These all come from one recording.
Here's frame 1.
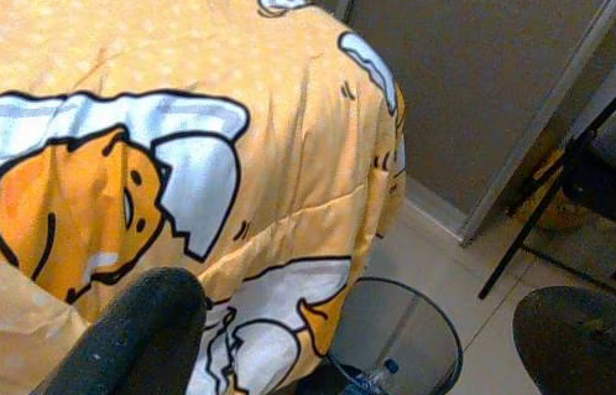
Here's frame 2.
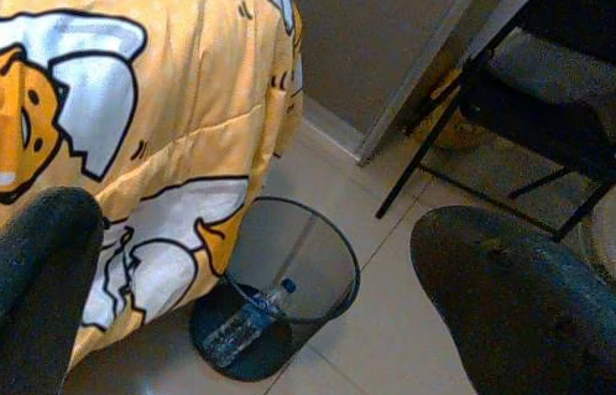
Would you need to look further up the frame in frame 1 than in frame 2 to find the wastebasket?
no
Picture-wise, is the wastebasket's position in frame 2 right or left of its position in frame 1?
left
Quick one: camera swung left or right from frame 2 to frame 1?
left
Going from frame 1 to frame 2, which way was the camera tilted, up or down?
down
